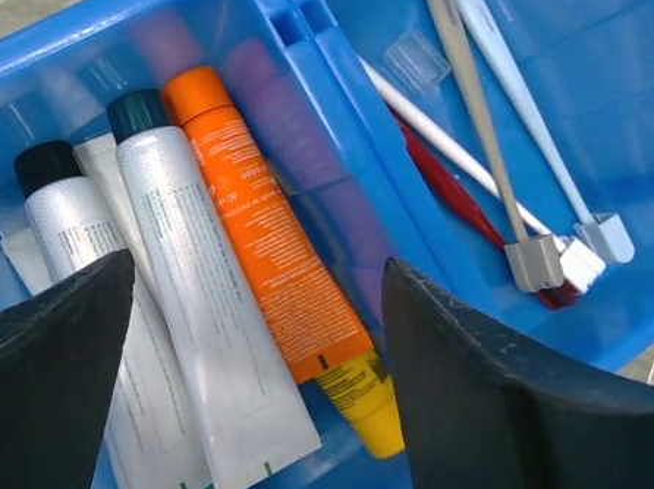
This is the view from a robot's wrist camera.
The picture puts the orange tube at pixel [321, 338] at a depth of twenty-six centimetres.
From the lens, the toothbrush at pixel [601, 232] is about thirty centimetres away.
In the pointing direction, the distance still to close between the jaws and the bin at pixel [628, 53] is thirteen centimetres.
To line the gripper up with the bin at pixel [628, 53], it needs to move sixteen centimetres to the right.
